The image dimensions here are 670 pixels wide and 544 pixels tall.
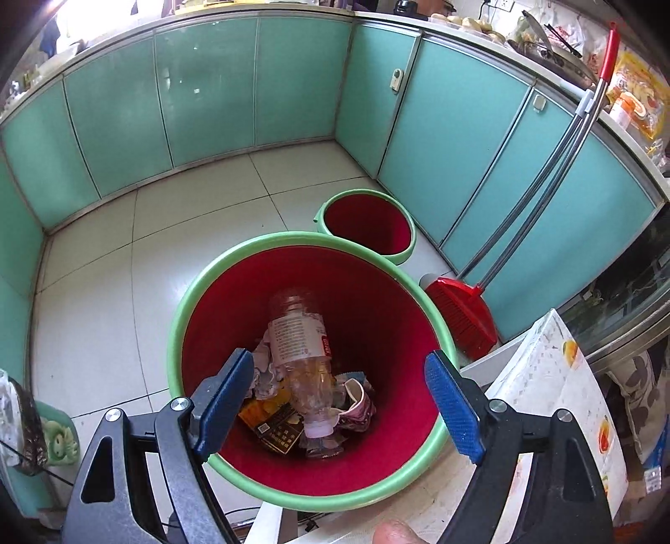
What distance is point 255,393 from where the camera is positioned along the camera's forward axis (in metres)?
0.286

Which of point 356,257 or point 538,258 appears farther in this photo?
point 538,258

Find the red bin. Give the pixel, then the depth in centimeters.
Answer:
[201,301], 19.9 centimeters

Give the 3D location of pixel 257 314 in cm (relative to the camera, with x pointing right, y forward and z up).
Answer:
(-9.2, 29.3, -3.9)

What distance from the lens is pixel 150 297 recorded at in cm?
66.5

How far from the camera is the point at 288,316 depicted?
0.950 feet

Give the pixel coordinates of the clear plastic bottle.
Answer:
[304, 352]

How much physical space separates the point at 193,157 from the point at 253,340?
3.511 ft

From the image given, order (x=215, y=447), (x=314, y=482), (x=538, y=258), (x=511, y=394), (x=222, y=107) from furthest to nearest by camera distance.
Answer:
(x=222, y=107), (x=538, y=258), (x=511, y=394), (x=314, y=482), (x=215, y=447)

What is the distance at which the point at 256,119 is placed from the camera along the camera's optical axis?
97.0 centimetres

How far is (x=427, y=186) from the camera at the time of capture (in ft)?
2.721

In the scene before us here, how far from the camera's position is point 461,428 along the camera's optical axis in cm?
7.2

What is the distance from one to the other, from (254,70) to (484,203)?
1006mm

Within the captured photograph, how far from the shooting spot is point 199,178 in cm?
97.5

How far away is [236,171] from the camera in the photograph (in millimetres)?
1031

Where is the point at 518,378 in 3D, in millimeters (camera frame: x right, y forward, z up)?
(212, 228, -112)

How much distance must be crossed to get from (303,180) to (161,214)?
2.044 ft

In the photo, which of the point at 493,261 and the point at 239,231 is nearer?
the point at 493,261

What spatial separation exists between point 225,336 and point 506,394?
0.315 m
